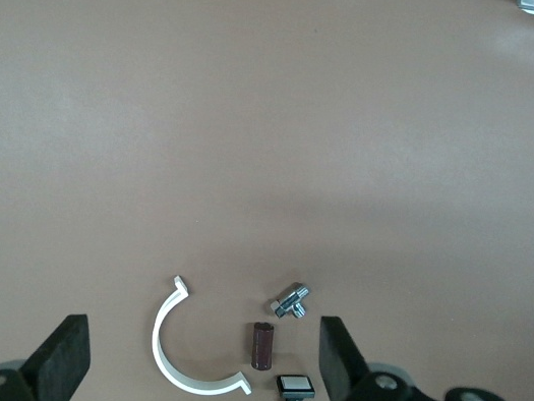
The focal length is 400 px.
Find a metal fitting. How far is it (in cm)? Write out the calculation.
Position in the image: (288, 302)
Endpoints: (278, 317), (309, 291)
Size in the image = √((309 - 278)² + (317 - 291)²) = 40 px
Actual size ≈ 5.9 cm
Depth = focal length × actual size / size in the image = 400 × 5.9 / 40 = 59.0 cm
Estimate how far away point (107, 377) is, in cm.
56.7
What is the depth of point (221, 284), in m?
0.573
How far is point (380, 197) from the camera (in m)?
0.585
